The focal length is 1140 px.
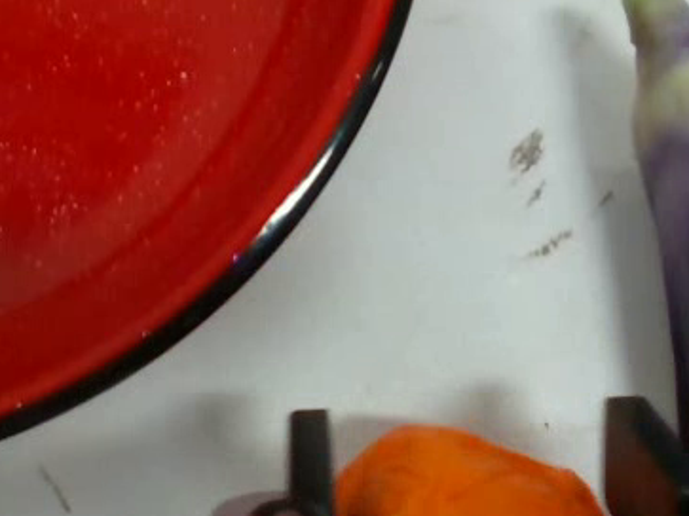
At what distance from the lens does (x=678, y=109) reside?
220 mm

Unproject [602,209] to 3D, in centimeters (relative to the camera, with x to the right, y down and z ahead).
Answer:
(5.4, -1.0, 24.7)

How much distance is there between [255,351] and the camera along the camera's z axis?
9.34 inches

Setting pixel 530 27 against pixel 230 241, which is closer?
pixel 230 241

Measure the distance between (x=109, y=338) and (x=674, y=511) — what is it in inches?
3.78

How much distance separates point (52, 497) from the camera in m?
0.230

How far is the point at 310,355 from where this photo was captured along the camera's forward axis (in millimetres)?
238

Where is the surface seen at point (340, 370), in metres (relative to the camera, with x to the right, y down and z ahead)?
(-0.001, 0.024, 0.238)

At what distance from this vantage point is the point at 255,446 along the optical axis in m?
0.234

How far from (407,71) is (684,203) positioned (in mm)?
65

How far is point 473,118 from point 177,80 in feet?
0.207

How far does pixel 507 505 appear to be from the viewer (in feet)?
0.572

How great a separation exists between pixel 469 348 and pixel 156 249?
69mm

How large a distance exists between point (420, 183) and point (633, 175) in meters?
0.045

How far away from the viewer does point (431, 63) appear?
0.820 feet

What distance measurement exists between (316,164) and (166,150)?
0.045m

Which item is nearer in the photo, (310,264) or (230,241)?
(230,241)

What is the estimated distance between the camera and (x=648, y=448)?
16.7 cm

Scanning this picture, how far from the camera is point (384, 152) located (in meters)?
0.246

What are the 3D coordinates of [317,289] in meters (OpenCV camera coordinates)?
(-0.006, 0.007, 0.240)
